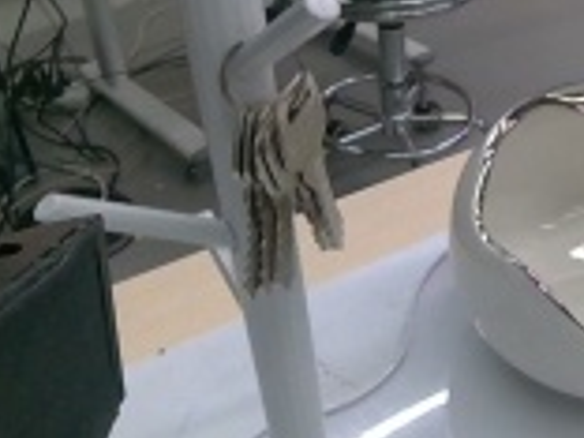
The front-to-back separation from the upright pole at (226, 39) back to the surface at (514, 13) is 1.98 m.
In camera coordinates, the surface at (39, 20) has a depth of 2.48 m.
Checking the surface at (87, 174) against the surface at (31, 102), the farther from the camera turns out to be the surface at (31, 102).
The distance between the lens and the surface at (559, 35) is 2.05 m.
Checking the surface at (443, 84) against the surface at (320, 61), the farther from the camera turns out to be the surface at (320, 61).
